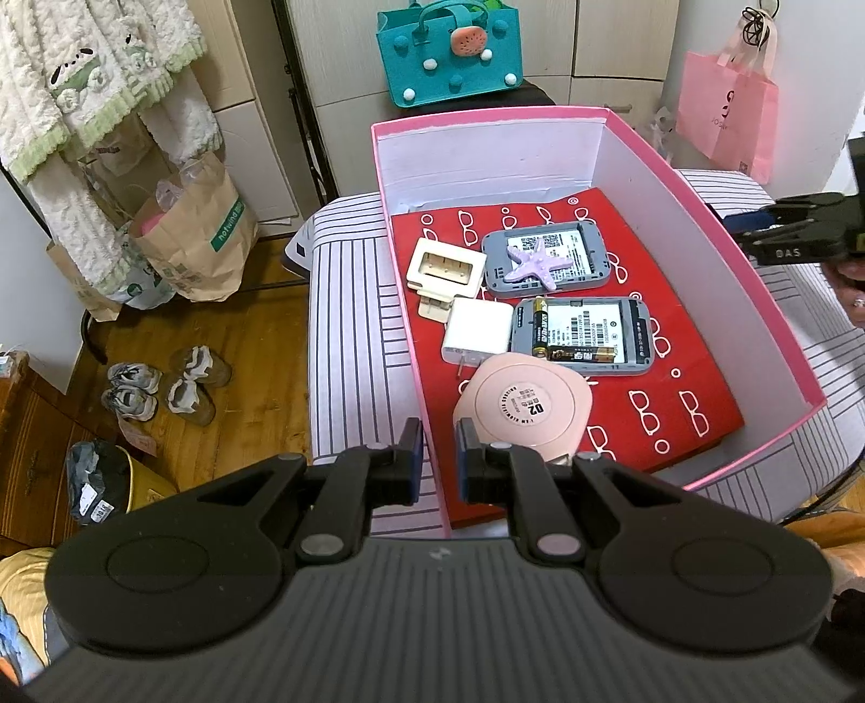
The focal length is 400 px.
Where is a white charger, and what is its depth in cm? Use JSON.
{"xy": [476, 333], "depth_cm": 26.2}
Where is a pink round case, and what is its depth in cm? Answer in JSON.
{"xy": [522, 406], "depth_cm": 21.7}
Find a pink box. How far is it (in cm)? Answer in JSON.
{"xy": [712, 224], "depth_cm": 21.0}
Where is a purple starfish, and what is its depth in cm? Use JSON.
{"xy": [533, 263], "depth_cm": 28.9}
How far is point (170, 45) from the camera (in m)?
0.57
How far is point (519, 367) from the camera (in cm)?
23.7
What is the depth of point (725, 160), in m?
0.73
